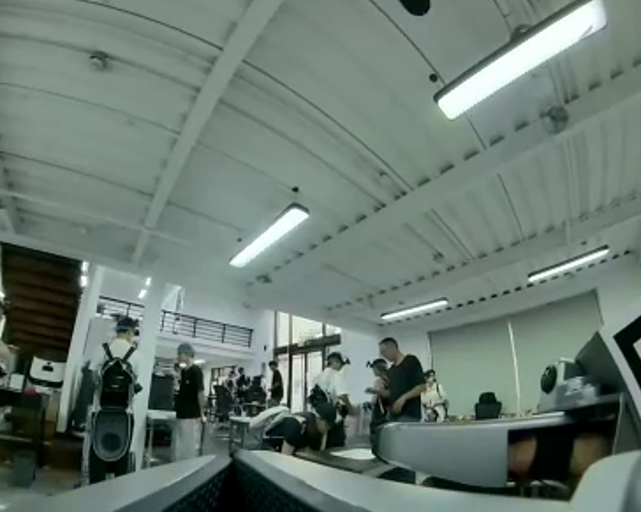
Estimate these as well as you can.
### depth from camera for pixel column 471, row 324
202 in

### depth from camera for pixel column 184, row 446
79 in

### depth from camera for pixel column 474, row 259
149 in

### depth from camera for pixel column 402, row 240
130 in

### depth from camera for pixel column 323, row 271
155 in

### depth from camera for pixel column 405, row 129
79 in

